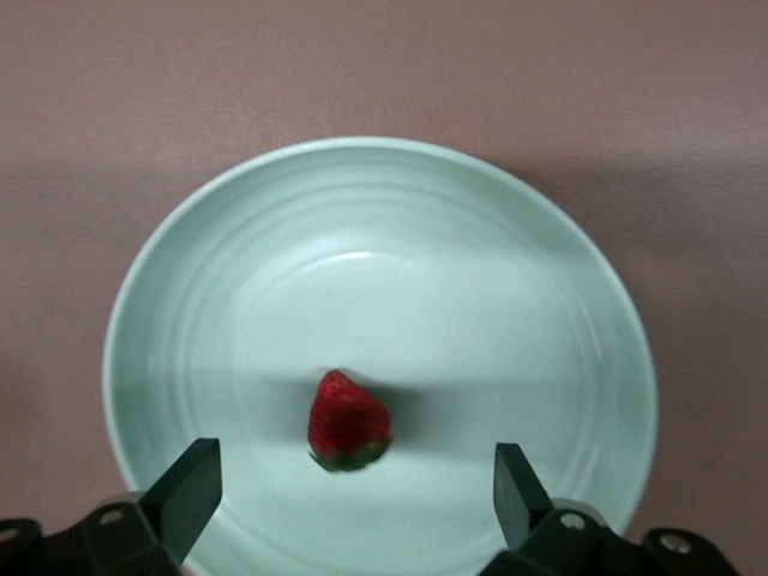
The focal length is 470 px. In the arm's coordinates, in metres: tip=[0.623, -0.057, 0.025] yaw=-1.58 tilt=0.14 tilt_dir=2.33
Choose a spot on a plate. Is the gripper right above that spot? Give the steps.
Plate: pixel (396, 263)
Going straight down, the gripper lands at: (360, 462)
Offset right in the picture ≈ 0.013 m
Offset up in the picture ≈ 0.069 m
Picture right, in the arm's axes = (cos(yaw), sin(yaw)) = (cos(-1.58), sin(-1.58)) = (-0.009, -1.000)
Picture up, in the arm's axes = (-sin(yaw), cos(yaw)) = (1.000, -0.009)
Move = offset right · picture right + offset up · picture up = 0.013 · (-0.009, -1.000) + 0.069 · (1.000, -0.009) = (0.069, -0.014) m
New position = tip + move = (0.623, -0.057) + (0.069, -0.014) = (0.692, -0.071) m
Distance to move = √(0.069² + (-0.014)²) = 0.070 m
Lined up (within 0.02 m)? 0.070 ≥ 0.02, so no
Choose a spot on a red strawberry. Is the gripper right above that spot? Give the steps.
Red strawberry: pixel (348, 435)
Going straight down, the gripper lands at: (360, 462)
Offset right in the picture ≈ -0.004 m
Offset up in the picture ≈ 0.010 m
Picture right, in the arm's axes = (cos(yaw), sin(yaw)) = (cos(-1.58), sin(-1.58)) = (-0.009, -1.000)
Picture up, in the arm's axes = (-sin(yaw), cos(yaw)) = (1.000, -0.009)
Move = offset right · picture right + offset up · picture up = -0.004 · (-0.009, -1.000) + 0.010 · (1.000, -0.009) = (0.010, 0.004) m
New position = tip + move = (0.623, -0.057) + (0.010, 0.004) = (0.633, -0.053) m
Distance to move = √(0.010² + 0.004²) = 0.011 m
Lined up (within 0.02 m)? 0.011 < 0.02, so yes
